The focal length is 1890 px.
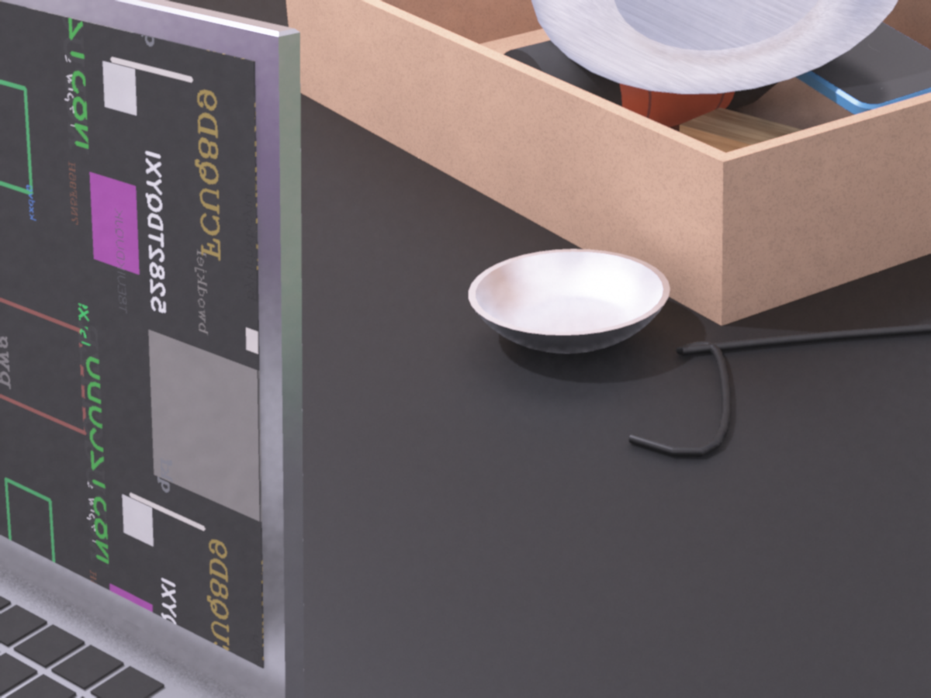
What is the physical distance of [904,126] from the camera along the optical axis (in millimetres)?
823

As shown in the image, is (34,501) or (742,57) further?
(742,57)

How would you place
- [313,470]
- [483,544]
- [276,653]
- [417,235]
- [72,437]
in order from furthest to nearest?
[417,235] → [313,470] → [483,544] → [72,437] → [276,653]

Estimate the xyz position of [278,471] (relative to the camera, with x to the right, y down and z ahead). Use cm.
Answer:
(-5.4, 3.5, 54.3)

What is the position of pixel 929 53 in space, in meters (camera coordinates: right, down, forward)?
(0.234, -0.149, 0.952)

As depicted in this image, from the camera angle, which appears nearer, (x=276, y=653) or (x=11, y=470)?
(x=276, y=653)

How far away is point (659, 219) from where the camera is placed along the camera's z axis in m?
0.826

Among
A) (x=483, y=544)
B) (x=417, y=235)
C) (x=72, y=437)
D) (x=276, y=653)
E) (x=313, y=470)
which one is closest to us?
(x=276, y=653)

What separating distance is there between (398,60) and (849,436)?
14.88 inches

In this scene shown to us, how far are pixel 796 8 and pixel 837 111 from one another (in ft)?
0.285

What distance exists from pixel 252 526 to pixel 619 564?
149mm

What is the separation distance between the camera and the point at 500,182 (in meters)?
0.937

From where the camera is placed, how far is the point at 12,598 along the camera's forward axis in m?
0.628

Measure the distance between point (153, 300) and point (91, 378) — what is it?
0.046 metres

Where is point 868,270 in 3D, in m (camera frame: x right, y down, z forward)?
(0.180, -0.035, 0.845)

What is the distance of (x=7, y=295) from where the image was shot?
0.607 meters

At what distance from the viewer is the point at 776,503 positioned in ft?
2.225

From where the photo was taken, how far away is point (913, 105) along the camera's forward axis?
2.697ft

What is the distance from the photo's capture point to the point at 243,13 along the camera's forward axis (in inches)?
49.66

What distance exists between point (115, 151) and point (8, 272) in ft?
0.248

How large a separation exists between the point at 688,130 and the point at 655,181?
0.479ft

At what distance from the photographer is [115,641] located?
0.603 meters

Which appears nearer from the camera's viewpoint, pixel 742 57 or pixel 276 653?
pixel 276 653
